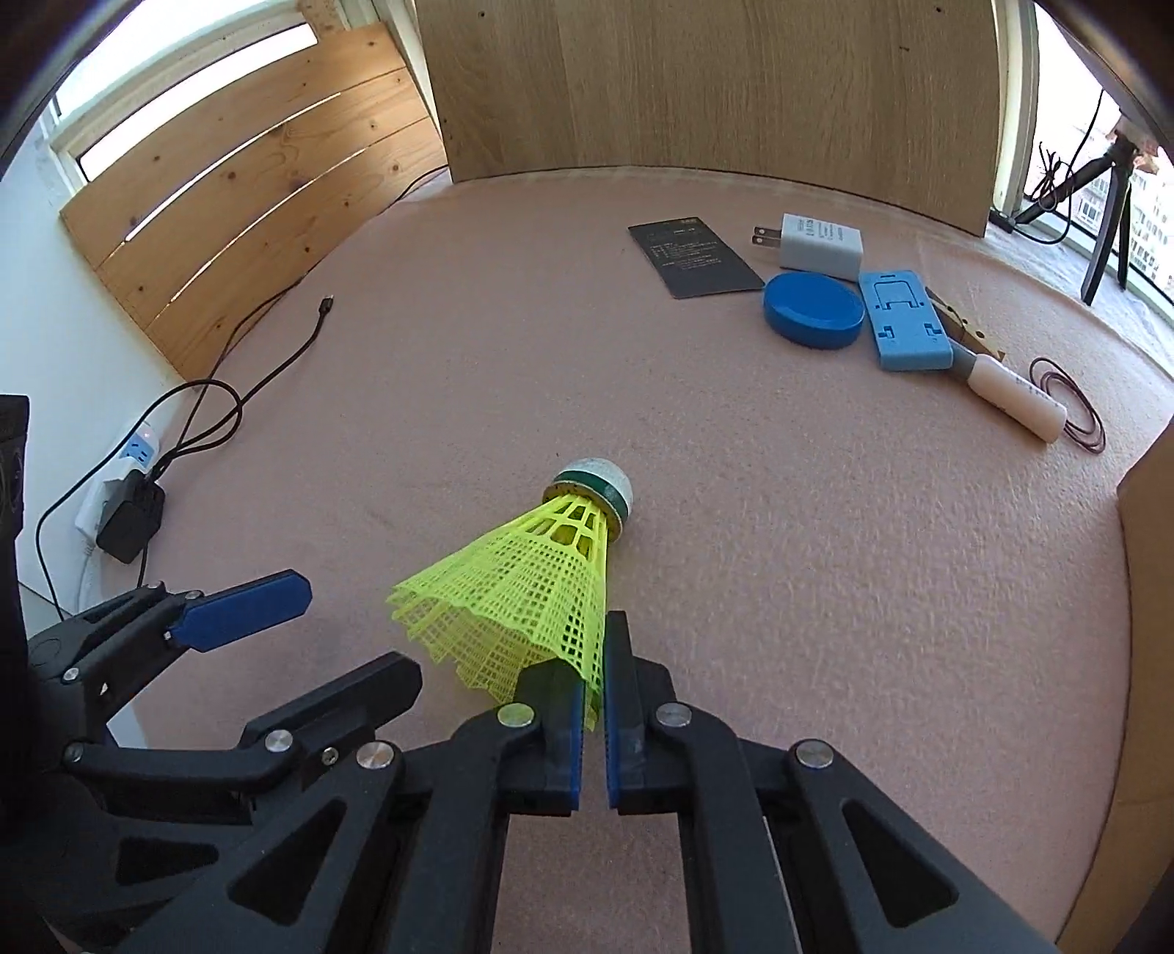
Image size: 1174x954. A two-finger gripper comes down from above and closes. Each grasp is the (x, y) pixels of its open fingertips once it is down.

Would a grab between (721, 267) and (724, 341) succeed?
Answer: No

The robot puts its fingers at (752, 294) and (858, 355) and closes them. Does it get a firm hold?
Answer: Yes

